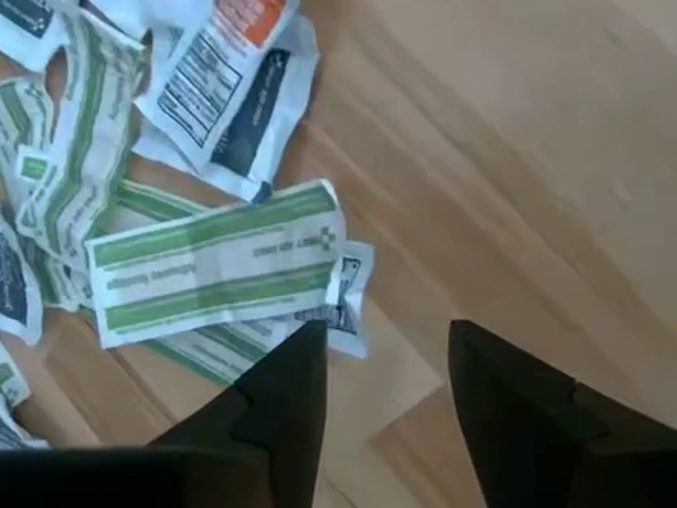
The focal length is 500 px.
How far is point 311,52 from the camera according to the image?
12.6cm

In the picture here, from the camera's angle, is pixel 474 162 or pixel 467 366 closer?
pixel 467 366

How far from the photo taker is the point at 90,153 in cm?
16.3

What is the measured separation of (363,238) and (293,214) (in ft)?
0.067

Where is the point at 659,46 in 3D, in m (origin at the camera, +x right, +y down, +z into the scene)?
(0.064, -0.041, 0.096)

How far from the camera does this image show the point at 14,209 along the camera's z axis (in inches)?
7.27

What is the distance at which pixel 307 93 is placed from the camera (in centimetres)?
12.8

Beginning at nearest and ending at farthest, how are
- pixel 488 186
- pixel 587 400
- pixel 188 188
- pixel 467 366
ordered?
pixel 587 400 < pixel 467 366 < pixel 488 186 < pixel 188 188

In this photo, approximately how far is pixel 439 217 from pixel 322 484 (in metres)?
0.091

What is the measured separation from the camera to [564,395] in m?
0.069

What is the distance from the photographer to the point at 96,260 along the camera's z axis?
0.156 metres

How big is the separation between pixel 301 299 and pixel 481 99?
6.9cm

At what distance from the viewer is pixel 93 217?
6.55 inches

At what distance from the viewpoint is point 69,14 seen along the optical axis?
15.6 centimetres

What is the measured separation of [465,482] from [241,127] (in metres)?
0.114

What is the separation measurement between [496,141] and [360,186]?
36 millimetres

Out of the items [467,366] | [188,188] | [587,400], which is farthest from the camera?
[188,188]

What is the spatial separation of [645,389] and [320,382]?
75 mm

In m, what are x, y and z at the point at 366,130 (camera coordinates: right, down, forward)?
(0.007, -0.031, 0.125)

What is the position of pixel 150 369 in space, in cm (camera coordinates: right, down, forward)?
(-6.6, 4.1, 17.4)

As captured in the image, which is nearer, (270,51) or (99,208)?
(270,51)

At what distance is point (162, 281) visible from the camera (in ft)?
0.510

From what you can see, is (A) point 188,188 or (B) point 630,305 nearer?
(B) point 630,305
